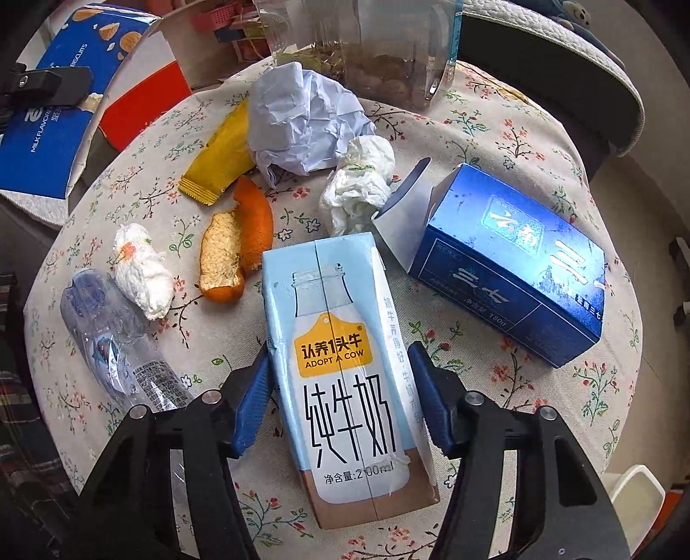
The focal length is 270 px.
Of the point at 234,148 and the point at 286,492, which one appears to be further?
the point at 234,148

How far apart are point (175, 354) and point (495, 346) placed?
0.600ft

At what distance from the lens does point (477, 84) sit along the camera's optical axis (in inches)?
8.20

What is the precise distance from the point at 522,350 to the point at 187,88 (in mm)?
808

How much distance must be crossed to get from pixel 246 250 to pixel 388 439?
0.116 m

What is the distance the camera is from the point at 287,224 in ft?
0.525

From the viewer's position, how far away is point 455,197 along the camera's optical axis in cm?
11.1

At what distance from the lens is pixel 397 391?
0.088 meters

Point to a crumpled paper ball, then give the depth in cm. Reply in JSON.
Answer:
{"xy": [302, 116], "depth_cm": 11.9}

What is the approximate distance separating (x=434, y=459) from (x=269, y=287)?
0.369 feet

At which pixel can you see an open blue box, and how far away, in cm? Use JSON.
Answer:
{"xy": [509, 259], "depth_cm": 9.8}

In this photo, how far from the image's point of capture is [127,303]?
0.125 meters

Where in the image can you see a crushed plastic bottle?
(112, 340)

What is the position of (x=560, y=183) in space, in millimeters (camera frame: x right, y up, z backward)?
(170, 78, -148)

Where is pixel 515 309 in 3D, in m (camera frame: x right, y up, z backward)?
(0.079, -0.013, -0.105)

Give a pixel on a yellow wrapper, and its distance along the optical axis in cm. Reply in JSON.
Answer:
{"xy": [224, 160], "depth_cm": 17.0}

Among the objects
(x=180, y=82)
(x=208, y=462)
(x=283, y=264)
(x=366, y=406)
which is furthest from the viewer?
(x=180, y=82)

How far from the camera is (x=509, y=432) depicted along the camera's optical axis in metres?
0.060

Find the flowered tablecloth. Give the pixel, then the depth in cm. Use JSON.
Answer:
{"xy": [496, 388], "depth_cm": 11.4}

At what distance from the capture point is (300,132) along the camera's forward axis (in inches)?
4.99

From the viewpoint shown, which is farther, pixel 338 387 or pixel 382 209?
pixel 382 209

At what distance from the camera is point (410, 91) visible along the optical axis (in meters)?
0.183

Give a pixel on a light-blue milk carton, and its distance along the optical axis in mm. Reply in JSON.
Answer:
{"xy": [341, 302], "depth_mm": 101}
